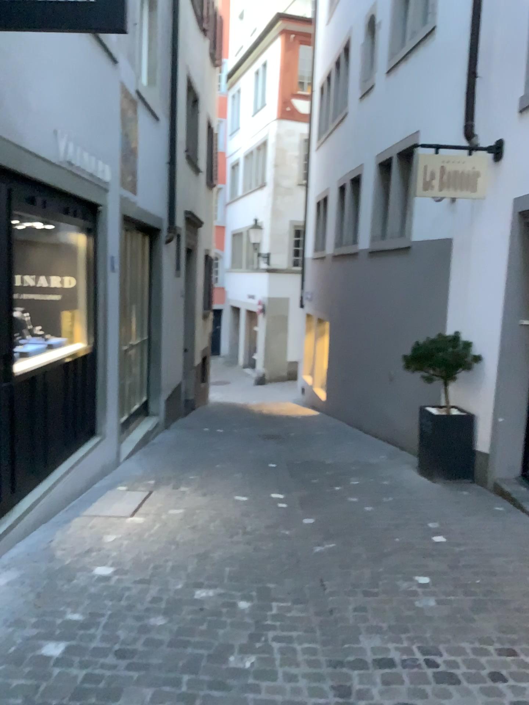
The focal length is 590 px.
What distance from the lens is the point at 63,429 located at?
4.61m

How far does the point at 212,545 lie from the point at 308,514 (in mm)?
1037

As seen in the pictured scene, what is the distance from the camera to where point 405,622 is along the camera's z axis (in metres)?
2.84

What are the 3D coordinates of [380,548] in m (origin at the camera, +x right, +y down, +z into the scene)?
(0.77, 1.33, 3.87)

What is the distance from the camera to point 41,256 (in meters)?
4.01

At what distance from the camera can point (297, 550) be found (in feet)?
12.5

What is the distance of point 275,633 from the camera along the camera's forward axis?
8.89 ft

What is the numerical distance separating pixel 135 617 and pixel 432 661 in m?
1.34

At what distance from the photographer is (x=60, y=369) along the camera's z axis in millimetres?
4441

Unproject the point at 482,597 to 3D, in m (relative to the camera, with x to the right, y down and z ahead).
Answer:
(1.16, 1.34, 3.13)

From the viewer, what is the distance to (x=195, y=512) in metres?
4.47

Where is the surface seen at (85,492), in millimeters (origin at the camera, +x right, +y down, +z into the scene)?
(-1445, 1204, 4797)

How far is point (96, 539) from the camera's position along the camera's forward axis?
12.2 feet

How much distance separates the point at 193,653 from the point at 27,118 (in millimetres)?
3091

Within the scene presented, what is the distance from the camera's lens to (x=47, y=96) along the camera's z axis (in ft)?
12.6

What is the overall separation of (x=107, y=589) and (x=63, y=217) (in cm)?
272
